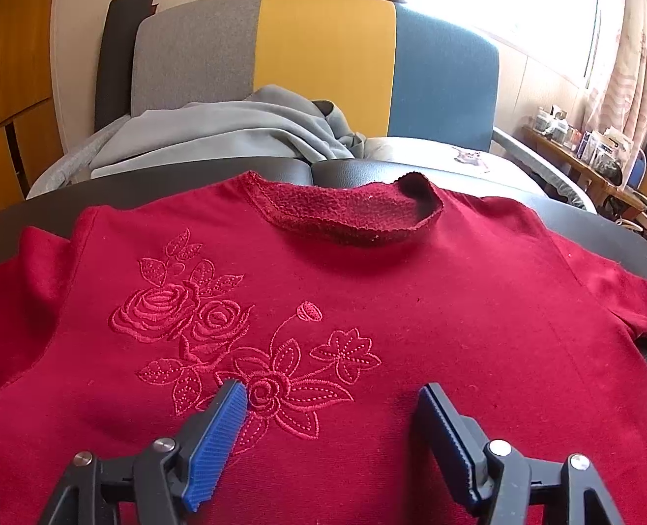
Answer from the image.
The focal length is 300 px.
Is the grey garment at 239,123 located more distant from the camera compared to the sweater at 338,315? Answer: yes
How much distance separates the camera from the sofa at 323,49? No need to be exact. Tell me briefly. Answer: Roughly 0.67 metres from the viewpoint.
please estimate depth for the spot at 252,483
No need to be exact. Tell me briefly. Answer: Depth: 0.07 metres.
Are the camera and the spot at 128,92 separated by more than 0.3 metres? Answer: yes
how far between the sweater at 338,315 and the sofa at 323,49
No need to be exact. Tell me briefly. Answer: Around 0.81 metres.
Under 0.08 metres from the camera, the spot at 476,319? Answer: no
